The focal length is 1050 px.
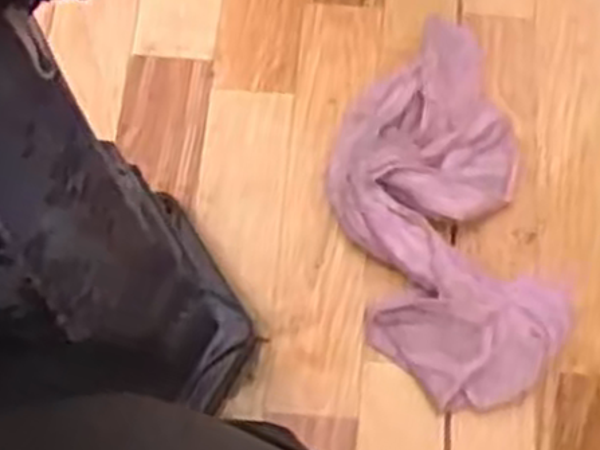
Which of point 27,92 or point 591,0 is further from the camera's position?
point 591,0

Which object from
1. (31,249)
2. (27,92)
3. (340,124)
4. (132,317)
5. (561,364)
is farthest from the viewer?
(340,124)

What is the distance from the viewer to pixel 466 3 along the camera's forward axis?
993 millimetres

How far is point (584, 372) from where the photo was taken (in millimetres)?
845

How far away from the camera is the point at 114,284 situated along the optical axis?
63.2 cm

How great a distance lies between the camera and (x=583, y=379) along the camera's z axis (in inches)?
33.18

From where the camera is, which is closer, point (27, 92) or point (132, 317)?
point (27, 92)

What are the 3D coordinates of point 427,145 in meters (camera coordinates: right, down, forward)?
(0.111, -0.069, 0.910)

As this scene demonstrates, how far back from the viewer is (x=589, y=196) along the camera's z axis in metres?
0.92

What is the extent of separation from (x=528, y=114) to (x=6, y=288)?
21.72 inches

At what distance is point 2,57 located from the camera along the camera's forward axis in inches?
16.65

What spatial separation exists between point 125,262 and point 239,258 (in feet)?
0.87

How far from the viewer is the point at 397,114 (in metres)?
0.92

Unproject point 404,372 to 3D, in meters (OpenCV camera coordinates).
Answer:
(0.084, 0.119, 0.844)

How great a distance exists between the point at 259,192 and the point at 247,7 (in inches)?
7.46

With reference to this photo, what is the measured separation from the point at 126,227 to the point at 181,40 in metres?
0.40

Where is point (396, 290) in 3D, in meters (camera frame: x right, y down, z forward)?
(0.081, 0.055, 0.878)

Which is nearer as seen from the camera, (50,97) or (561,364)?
(50,97)

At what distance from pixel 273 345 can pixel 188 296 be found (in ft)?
0.49

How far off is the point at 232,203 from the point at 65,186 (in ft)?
1.30

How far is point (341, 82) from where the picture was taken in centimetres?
95.8

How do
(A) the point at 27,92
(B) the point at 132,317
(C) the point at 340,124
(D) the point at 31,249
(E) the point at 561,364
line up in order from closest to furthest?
1. (A) the point at 27,92
2. (D) the point at 31,249
3. (B) the point at 132,317
4. (E) the point at 561,364
5. (C) the point at 340,124

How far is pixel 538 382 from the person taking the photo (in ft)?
2.74
